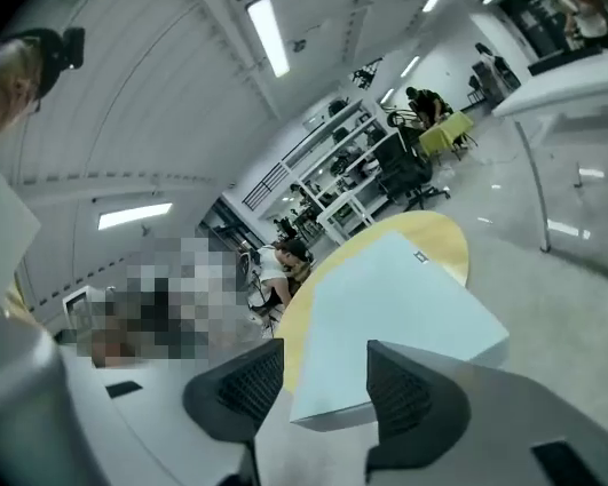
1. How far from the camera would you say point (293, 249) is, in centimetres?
160.4 centimetres.
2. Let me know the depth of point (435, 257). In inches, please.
11.0 inches.
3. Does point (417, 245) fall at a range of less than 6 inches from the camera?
No.
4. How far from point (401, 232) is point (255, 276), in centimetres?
136.8 centimetres.
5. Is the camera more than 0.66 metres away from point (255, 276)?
Yes.
